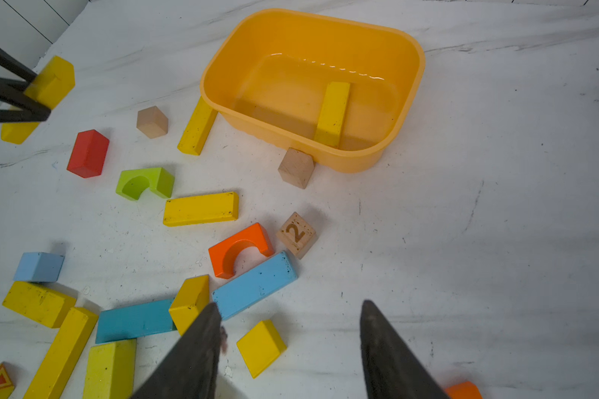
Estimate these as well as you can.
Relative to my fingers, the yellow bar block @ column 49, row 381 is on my left.
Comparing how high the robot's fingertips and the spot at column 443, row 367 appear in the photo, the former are higher.
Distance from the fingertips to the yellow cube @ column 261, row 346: 15.8 centimeters.
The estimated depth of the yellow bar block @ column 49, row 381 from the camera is 25.9 centimeters.
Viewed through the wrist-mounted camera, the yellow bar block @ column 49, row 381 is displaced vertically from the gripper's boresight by 20.7 centimeters down.
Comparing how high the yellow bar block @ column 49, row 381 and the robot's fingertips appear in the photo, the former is lower.
